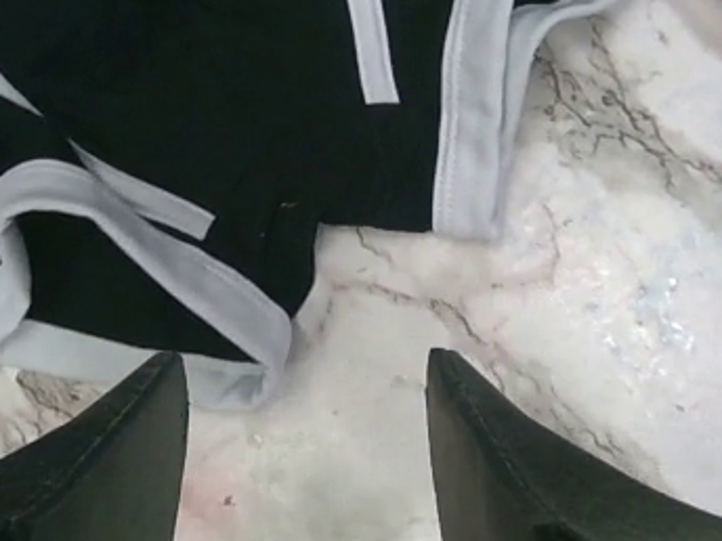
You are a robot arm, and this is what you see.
The camera's distance to point <433, 250> comes out to 9.7 in.
The range from the camera to point <494, 303> is 9.7 in.
Along the camera's viewing axis, point <685, 122> is 9.4 in out.
The distance from the camera to point <683, 300> is 9.6 in.
